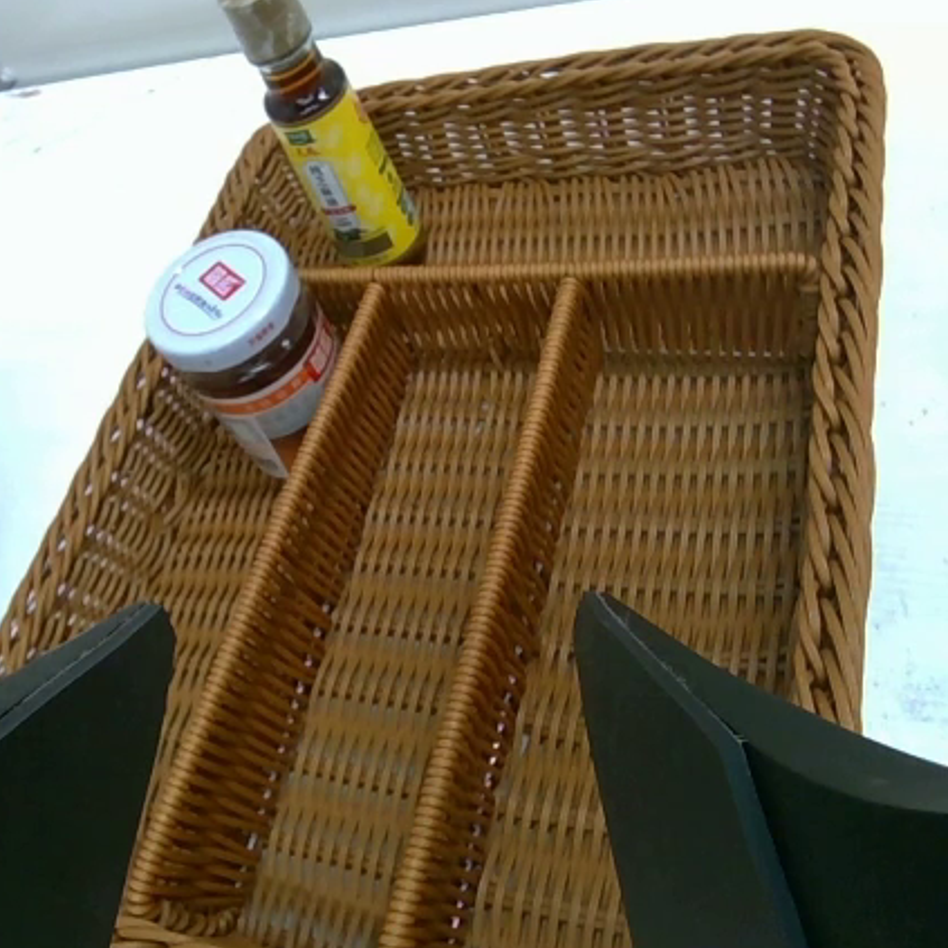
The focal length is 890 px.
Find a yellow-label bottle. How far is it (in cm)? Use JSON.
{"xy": [335, 149], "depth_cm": 37.1}
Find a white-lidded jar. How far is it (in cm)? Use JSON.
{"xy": [234, 323], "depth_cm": 31.9}
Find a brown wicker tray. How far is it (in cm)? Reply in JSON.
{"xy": [608, 395], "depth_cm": 36.3}
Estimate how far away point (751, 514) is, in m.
0.314
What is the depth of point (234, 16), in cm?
32.8
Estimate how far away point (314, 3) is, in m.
0.612
